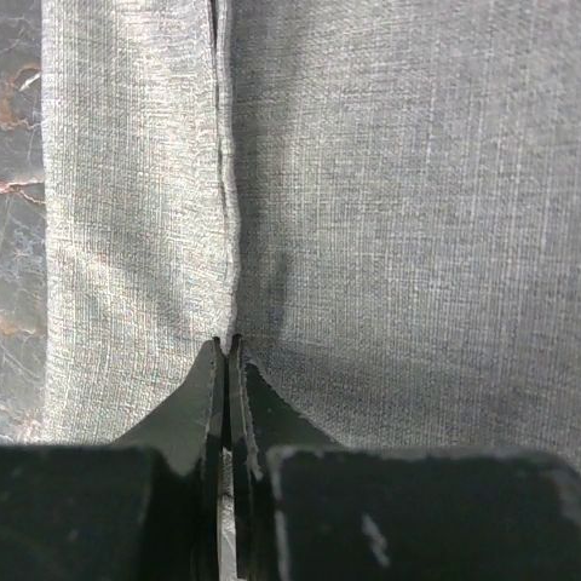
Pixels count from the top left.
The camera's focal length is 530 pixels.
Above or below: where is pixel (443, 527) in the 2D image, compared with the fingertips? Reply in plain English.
Pixel (443, 527) appears below the fingertips in the 2D image.
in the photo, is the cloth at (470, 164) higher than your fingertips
Yes.
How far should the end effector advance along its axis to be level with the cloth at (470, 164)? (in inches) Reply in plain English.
Measured along the approach axis, the fingertips are short of the cloth at (470, 164) by 0.6 in.
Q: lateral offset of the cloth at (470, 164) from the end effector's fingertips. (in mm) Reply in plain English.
Compared with the fingertips, the cloth at (470, 164) sits off to the side by 55 mm right.
